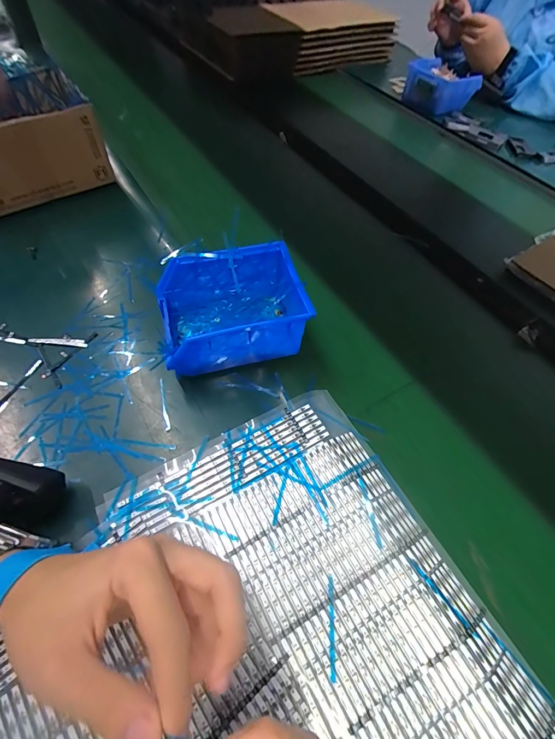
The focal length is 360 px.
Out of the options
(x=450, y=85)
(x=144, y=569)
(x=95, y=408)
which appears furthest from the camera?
(x=450, y=85)

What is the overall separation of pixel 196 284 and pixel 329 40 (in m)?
0.963

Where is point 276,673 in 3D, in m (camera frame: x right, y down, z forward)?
(-0.001, 0.201, 0.234)

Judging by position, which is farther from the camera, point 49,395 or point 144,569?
point 49,395

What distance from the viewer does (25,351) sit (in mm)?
378

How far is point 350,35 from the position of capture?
95.2 cm

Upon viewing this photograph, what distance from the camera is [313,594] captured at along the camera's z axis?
0.857 feet

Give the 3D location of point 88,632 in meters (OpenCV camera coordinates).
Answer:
(-0.093, 0.129, 0.175)

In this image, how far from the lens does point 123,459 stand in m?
0.314

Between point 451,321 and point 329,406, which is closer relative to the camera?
point 329,406

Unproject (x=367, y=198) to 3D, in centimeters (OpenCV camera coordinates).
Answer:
(19.3, -36.6, 76.0)

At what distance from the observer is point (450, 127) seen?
0.754 m

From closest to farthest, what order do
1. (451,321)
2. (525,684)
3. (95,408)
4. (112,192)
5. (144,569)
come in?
(144,569)
(525,684)
(95,408)
(451,321)
(112,192)

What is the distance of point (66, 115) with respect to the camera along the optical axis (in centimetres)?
45.6

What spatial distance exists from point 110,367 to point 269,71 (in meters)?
0.932

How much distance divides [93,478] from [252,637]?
17.9 centimetres

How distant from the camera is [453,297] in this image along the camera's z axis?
47.8cm

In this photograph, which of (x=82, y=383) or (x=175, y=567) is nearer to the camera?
(x=175, y=567)

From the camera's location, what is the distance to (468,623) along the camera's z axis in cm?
25.1

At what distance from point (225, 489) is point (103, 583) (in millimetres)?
128

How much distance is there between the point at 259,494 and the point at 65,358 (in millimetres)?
248

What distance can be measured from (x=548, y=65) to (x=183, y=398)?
43.97 inches

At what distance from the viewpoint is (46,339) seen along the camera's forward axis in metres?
0.378
